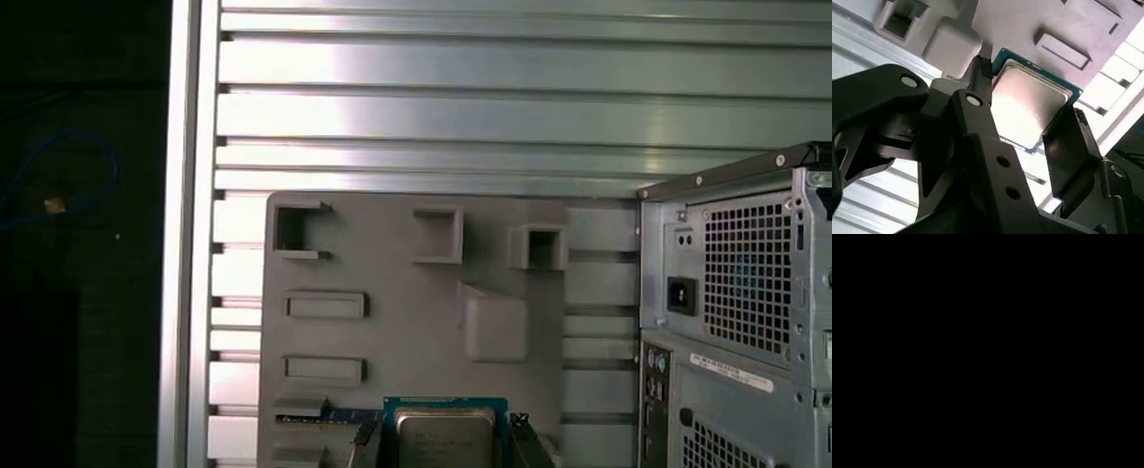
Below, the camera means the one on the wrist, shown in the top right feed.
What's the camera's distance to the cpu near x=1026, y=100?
approx. 14.7 cm

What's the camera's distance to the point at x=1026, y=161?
approx. 44.8 cm

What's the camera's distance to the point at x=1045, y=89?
approx. 14.4 cm

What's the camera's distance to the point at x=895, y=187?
approx. 47.6 cm

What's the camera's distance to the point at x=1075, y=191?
approx. 13.3 cm

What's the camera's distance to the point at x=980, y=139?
approx. 9.2 cm

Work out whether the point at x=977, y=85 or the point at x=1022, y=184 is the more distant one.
the point at x=977, y=85

